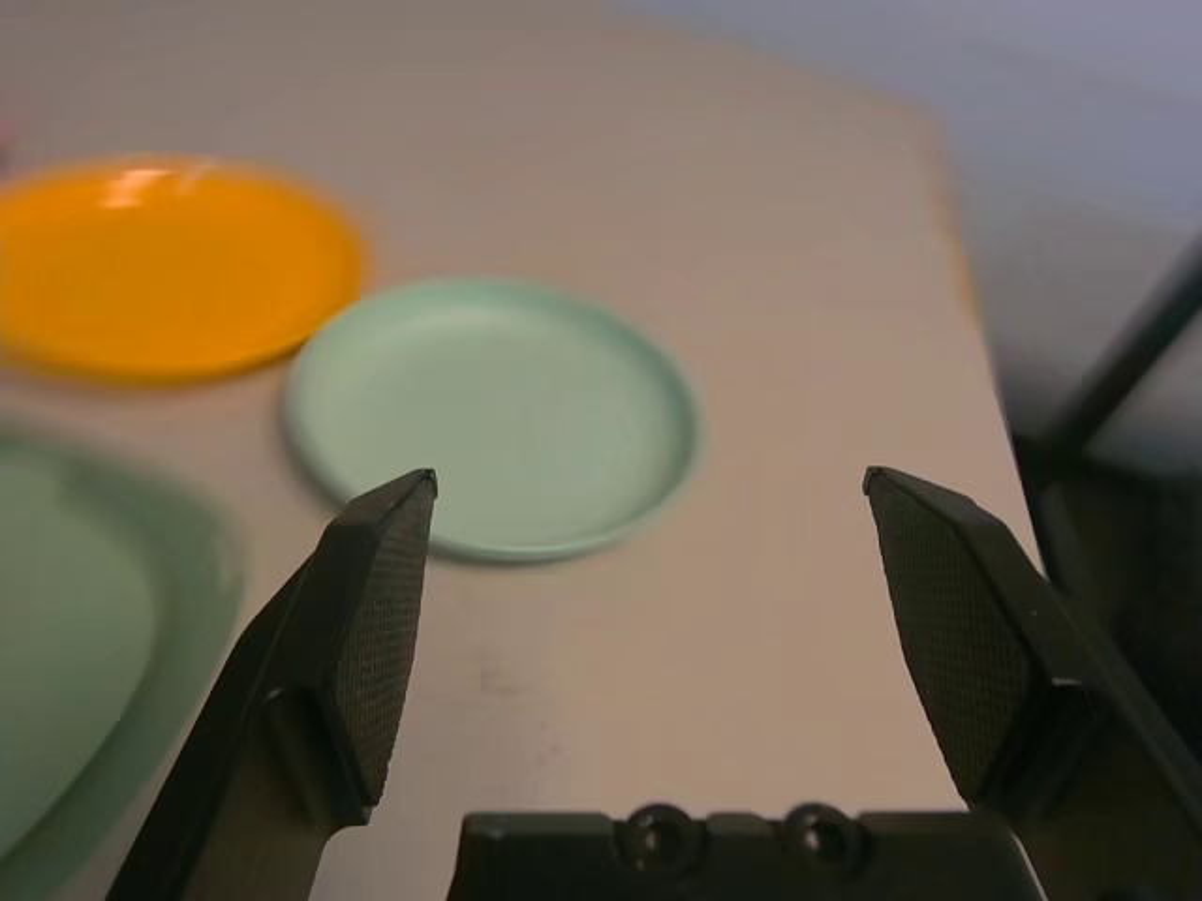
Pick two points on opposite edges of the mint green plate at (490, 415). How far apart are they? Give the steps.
Real span: about 17.9 cm
Endpoints: (322, 331), (664, 502)
Apparent span = sqrt((664 - 322)^2 + (502 - 331)^2) = 382 px
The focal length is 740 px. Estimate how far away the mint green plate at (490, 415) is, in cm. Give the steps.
Distance = focal length * real span / apparent span = 740 * 17.9 / 382 = 34.7 cm
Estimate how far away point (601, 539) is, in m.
0.312
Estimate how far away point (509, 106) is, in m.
0.599
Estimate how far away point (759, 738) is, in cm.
27.5
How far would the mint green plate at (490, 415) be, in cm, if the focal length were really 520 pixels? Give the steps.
Distance = focal length * real span / apparent span = 520 * 17.9 / 382 = 24.4 cm
